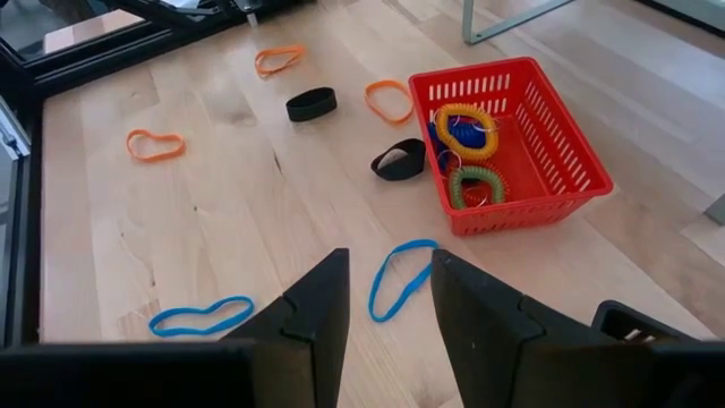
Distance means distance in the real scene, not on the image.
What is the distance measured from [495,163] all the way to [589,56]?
196 mm

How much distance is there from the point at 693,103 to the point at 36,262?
63.2 cm

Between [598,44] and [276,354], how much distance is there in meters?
0.504

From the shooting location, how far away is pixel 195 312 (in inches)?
11.21

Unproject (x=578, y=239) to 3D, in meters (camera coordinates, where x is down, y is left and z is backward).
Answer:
(0.029, -0.168, -0.283)

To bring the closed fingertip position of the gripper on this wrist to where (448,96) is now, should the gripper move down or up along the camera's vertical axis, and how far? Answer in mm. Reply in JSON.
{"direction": "up", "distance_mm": 117}

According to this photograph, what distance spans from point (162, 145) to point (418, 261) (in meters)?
0.308

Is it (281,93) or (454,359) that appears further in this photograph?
(281,93)

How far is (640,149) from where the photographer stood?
324 millimetres

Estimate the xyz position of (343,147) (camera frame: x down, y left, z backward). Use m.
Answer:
(-0.054, 0.017, -0.368)

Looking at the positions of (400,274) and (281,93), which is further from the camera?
(281,93)

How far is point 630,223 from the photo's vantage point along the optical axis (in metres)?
0.285

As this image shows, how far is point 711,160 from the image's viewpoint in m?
0.308

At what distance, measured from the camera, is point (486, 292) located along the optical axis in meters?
0.077

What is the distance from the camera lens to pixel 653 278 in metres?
0.259

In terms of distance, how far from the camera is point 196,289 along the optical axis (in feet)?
0.976

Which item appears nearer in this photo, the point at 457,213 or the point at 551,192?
the point at 457,213

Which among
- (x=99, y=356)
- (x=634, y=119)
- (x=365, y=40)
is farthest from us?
(x=365, y=40)

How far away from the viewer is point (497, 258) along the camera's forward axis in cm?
28.2

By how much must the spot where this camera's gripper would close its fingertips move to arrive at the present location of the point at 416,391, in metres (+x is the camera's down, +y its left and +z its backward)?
(0.104, -0.025, -0.128)

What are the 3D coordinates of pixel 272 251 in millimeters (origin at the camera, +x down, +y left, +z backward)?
(41, 75, -310)

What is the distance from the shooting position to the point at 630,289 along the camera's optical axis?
257 millimetres

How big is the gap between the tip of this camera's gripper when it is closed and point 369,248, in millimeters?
192

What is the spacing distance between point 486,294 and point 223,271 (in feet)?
0.885

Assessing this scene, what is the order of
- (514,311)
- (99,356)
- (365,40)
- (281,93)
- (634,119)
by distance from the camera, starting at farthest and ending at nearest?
(365,40) > (281,93) > (634,119) > (514,311) > (99,356)

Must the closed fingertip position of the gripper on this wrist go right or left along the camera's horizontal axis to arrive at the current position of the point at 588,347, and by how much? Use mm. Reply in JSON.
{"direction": "right", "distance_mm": 19}

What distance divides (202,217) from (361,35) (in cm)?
30.7
